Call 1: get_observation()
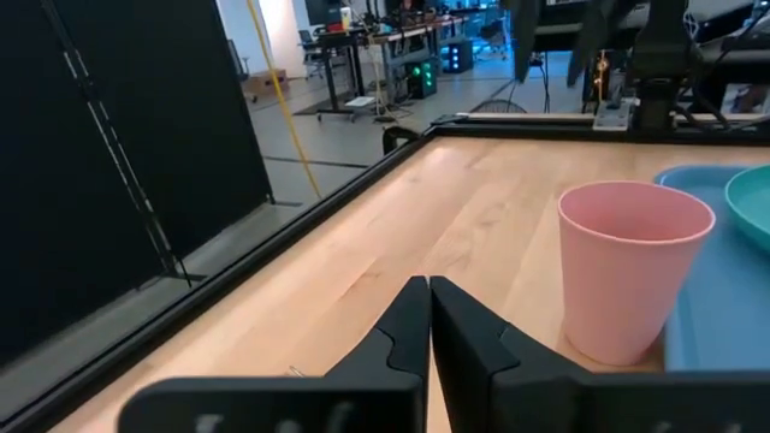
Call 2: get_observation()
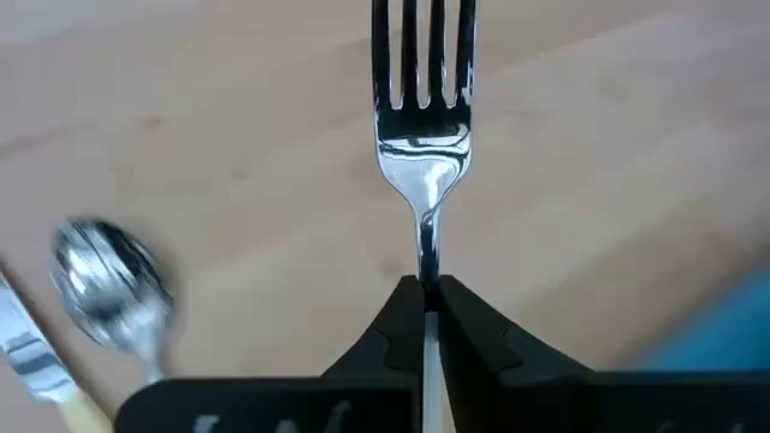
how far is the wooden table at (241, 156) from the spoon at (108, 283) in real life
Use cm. 8.2 cm.
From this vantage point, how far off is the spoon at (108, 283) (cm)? 16.6 cm.
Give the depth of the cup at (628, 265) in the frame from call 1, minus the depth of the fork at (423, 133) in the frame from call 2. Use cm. 11.7 cm.
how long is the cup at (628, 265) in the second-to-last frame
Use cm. 11.9 cm.
